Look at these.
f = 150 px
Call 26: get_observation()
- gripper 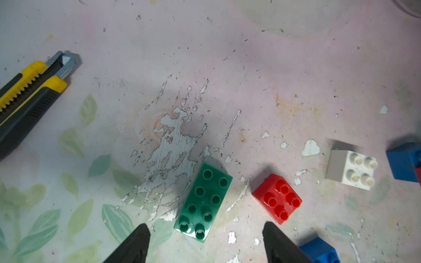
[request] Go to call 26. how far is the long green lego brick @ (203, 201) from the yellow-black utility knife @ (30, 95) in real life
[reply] around 18.4 cm
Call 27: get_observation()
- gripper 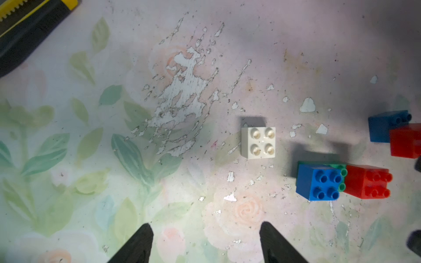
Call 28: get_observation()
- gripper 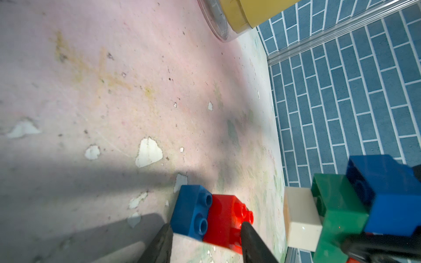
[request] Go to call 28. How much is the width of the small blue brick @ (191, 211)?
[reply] around 2.4 cm
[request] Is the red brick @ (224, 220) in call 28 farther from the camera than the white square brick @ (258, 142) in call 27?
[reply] nope
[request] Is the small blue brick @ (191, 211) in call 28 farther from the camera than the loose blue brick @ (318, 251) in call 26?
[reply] nope
